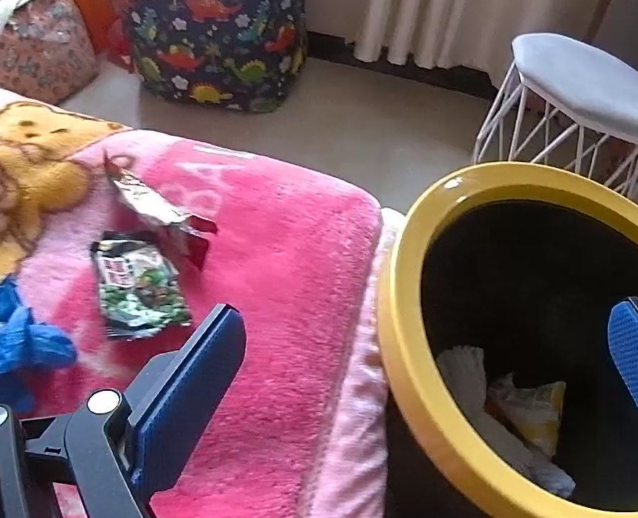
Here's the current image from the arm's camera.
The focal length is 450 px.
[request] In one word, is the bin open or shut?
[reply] Open
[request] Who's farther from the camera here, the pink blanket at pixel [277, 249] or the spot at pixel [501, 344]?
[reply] the spot at pixel [501, 344]
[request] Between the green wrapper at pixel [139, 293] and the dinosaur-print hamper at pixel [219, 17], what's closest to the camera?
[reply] the green wrapper
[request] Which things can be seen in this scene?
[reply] There are crumpled wrappers, a pink blanket, a yellow-rimmed bin, a grey-topped stool, a dinosaur-print bag or hamper, and a blue item at the left edge.
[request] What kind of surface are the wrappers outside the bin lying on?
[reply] They are lying on a soft, fuzzy blanket.
